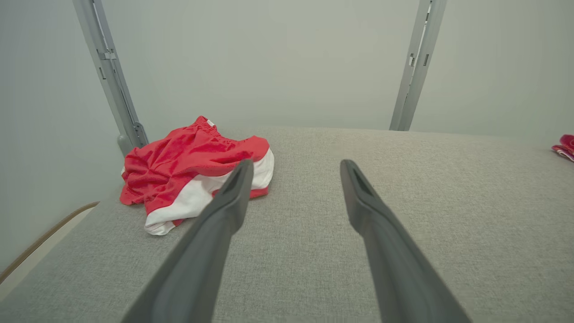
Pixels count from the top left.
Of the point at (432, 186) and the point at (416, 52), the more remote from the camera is the point at (416, 52).
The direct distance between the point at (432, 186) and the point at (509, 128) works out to 0.760 meters.
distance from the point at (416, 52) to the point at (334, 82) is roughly 0.262 meters
